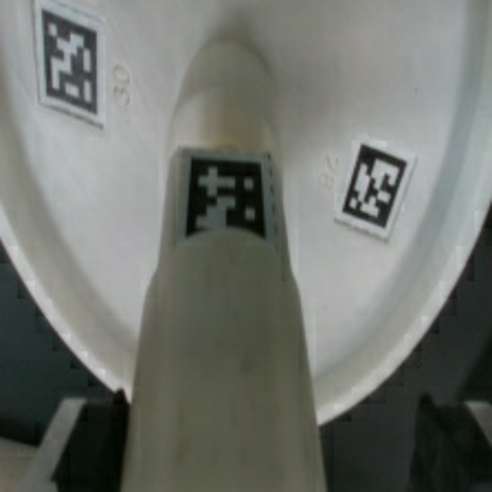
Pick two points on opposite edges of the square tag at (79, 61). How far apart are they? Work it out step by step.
Actual size ~ 2.5 cm
Opposite edges: (39, 63), (102, 61)
Apparent size = sqrt((102 - 39)**2 + (63 - 61)**2) = 63 px
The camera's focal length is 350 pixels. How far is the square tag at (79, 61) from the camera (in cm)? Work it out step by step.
Distance = focal length * actual size / apparent size = 350 * 2.5 / 63 = 13.9 cm
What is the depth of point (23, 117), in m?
0.142
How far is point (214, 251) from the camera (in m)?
0.081
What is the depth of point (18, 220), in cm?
15.1
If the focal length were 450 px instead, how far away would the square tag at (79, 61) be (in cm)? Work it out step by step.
Distance = focal length * actual size / apparent size = 450 * 2.5 / 63 = 17.9 cm
